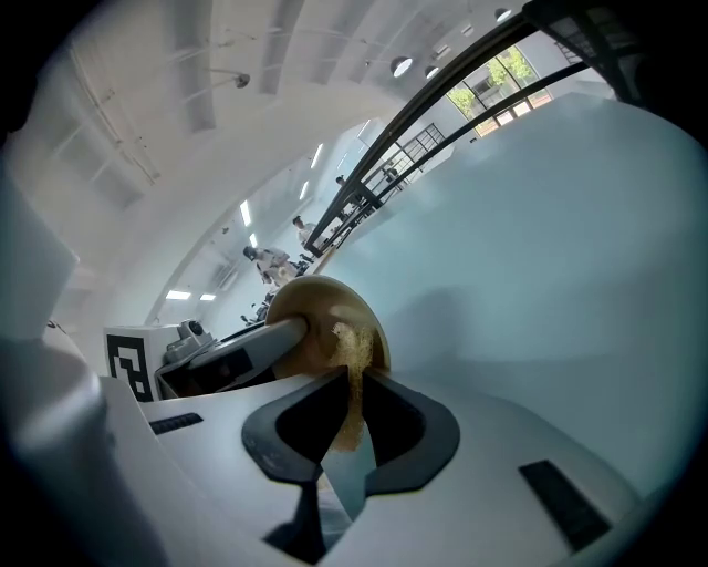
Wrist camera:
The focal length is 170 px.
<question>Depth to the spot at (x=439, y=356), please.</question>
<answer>11.6 centimetres</answer>
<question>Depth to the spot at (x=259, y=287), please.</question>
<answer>541.0 centimetres</answer>
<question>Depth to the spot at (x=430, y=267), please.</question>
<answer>20.4 centimetres</answer>
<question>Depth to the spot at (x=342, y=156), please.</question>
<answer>493.0 centimetres</answer>
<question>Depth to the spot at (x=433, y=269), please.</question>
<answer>19.8 centimetres</answer>
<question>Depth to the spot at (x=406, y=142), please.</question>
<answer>419.0 centimetres</answer>
